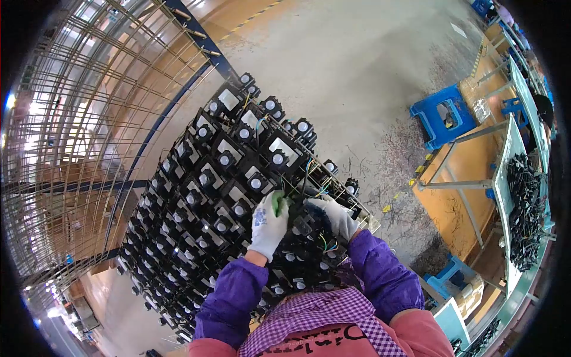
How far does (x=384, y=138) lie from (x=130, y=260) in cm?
170.4

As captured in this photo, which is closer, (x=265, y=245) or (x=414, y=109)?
(x=265, y=245)

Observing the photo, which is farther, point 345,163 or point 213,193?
point 345,163

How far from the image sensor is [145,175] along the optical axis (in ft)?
5.103

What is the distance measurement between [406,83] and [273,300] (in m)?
1.793

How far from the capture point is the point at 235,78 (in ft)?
1.645

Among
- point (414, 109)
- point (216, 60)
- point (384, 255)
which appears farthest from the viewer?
point (414, 109)

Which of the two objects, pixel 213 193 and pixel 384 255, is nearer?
pixel 384 255

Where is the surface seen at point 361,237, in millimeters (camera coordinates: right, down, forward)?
(171, 121, 364)

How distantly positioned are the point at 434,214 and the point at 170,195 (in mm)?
1694

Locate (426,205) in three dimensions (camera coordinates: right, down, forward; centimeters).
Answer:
(111.7, 18.2, 110.8)

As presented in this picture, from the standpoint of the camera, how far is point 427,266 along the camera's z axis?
1093 millimetres

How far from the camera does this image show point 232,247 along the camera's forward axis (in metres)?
0.493

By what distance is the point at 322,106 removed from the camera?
1212mm

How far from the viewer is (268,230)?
0.352 m

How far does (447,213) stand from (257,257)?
62.74 inches

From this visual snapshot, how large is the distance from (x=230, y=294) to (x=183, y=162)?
403mm

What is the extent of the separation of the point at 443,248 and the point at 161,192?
1983 mm

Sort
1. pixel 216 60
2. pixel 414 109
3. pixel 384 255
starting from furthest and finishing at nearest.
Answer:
1. pixel 414 109
2. pixel 216 60
3. pixel 384 255

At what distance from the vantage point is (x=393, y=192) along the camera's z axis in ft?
3.787

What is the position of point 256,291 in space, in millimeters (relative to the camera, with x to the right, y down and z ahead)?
(-56, 227, 327)

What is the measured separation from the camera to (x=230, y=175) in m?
0.493

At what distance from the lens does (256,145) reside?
0.488m
